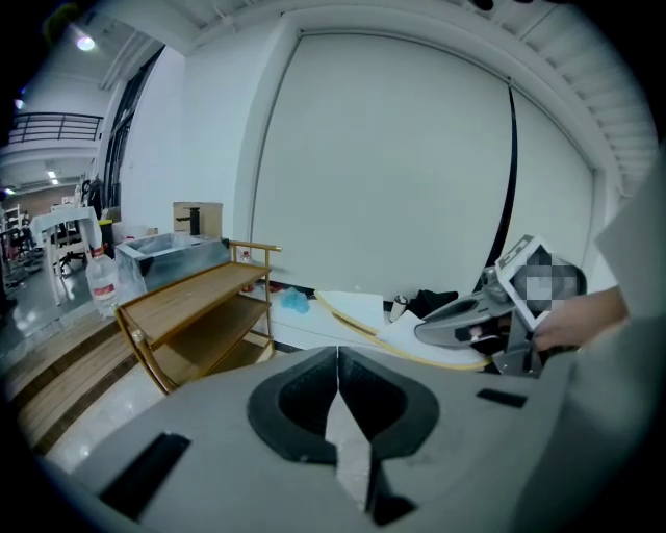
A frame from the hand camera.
3D dist the surface at (x=445, y=288) to the slipper near (x=359, y=308):
105.0 centimetres
less depth (the surface at (x=296, y=171) vs the slipper near (x=359, y=308)):
the slipper near (x=359, y=308)
direct distance the surface at (x=276, y=269)–the surface at (x=296, y=171):
67.4 centimetres
more distant of the surface at (x=445, y=288) / the surface at (x=334, y=123):
the surface at (x=445, y=288)
depth of the surface at (x=375, y=234):
93.6 centimetres
the surface at (x=449, y=321)/the surface at (x=276, y=269) closer to camera:
the surface at (x=449, y=321)
the surface at (x=288, y=333) z-depth:
104.1 centimetres
